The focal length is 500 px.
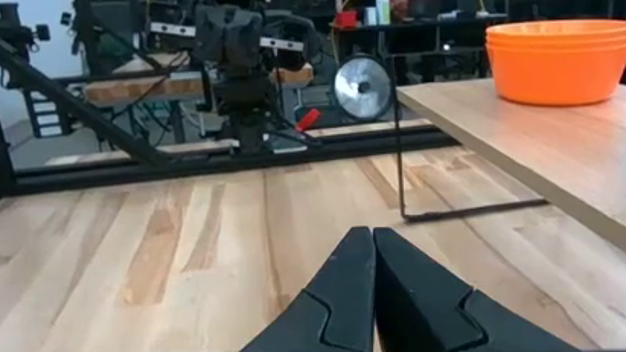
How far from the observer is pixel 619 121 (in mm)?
340

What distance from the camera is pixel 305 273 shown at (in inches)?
18.38

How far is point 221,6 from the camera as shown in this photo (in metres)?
0.572

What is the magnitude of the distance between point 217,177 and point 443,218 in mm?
351

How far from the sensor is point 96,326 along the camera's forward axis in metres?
0.417

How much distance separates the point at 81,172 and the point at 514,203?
2.014 feet

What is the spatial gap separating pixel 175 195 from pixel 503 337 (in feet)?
2.153

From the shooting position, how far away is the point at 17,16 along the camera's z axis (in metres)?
1.836

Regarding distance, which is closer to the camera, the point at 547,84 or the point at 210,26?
the point at 547,84

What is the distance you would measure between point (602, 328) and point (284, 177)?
1.496 ft

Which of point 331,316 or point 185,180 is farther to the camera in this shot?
point 185,180

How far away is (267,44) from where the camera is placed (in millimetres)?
585

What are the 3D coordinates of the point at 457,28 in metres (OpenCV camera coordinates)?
(1.291, -1.318, 4.328)

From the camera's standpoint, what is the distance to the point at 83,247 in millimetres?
560

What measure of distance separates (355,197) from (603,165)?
1.243ft

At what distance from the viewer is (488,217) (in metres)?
0.542

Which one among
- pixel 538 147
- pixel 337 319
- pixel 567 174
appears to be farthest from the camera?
pixel 538 147

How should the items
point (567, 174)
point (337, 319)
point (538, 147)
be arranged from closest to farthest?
point (337, 319) → point (567, 174) → point (538, 147)

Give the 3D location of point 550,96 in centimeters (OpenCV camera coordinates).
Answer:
(19.2, -6.4, 38.8)

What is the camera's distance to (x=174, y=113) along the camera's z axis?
71.35 inches

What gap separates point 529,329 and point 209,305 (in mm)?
400

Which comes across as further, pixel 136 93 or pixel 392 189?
pixel 136 93

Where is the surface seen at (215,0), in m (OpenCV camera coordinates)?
(-0.115, -0.207, 0.584)
